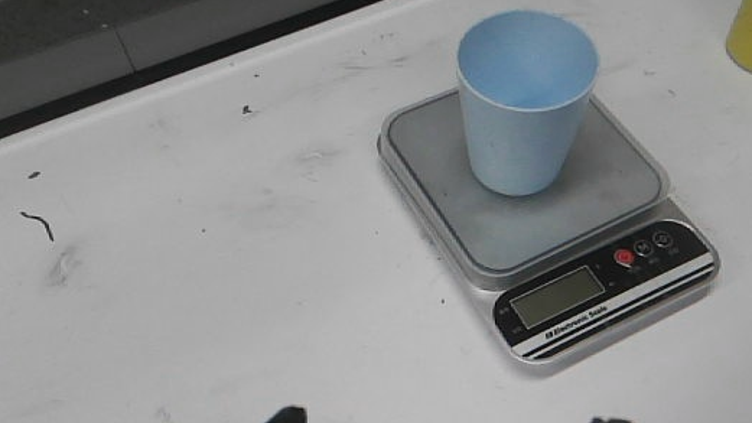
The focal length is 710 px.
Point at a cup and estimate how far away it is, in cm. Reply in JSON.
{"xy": [526, 64], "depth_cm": 40.5}
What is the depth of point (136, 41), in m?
0.505
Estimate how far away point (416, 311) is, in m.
0.429
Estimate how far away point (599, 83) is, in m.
0.535
